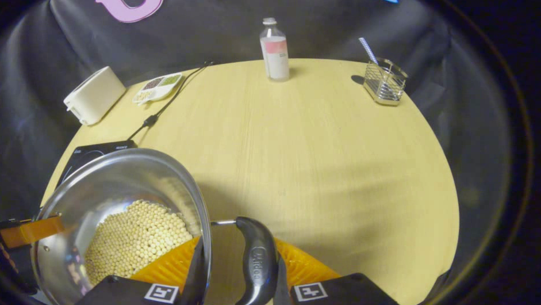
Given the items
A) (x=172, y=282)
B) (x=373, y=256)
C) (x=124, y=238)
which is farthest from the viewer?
(x=373, y=256)

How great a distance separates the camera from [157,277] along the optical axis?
0.201 feet

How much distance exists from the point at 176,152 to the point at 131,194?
15.9 centimetres

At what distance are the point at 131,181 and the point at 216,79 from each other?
17.53 inches

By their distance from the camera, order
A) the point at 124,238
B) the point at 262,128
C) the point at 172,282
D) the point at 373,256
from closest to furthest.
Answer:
the point at 172,282, the point at 124,238, the point at 373,256, the point at 262,128

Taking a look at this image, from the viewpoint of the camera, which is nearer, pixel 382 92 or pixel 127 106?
pixel 382 92

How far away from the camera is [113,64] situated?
1.632 ft

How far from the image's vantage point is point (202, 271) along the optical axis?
0.276ft

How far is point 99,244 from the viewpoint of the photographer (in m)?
0.14

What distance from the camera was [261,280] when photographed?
8.3 centimetres

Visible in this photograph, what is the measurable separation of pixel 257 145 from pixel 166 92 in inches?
14.56

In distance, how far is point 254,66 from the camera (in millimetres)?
552

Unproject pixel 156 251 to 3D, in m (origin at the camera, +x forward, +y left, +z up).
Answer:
(0.147, 0.120, -0.124)

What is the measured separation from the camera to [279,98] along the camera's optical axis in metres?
0.42

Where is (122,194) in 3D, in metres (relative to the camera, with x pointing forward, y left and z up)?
(0.185, 0.197, -0.064)

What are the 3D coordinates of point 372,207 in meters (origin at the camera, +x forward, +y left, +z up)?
(0.238, -0.158, -0.088)

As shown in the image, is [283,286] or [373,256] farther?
[373,256]

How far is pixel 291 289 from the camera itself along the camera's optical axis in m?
0.06

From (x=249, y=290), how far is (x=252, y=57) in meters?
0.69

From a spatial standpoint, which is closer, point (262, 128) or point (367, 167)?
point (367, 167)

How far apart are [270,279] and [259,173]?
212mm

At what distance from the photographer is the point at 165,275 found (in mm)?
65

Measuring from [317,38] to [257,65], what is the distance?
0.24m
